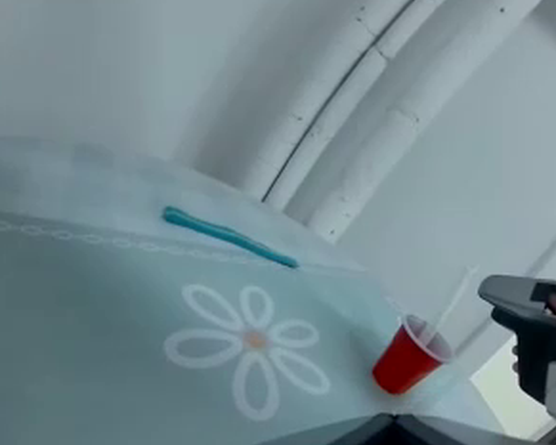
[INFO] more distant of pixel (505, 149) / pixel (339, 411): Pixel (505, 149)
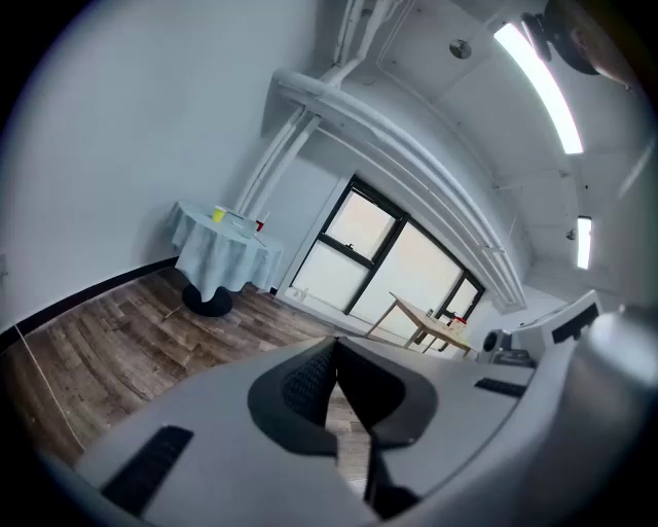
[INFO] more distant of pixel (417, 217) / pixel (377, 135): Pixel (417, 217)
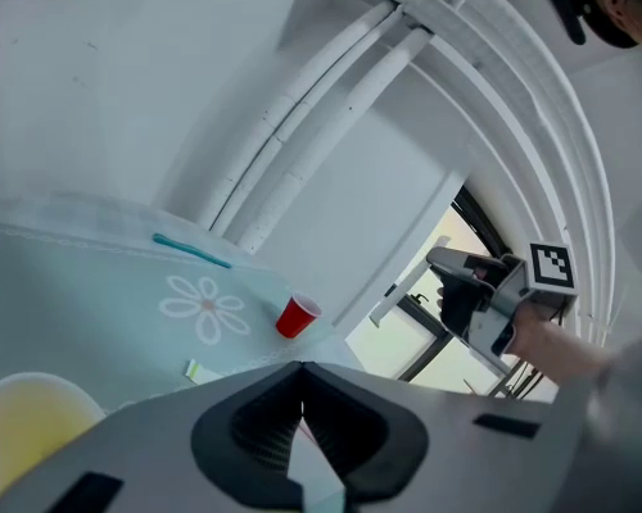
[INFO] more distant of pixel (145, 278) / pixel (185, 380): Pixel (145, 278)
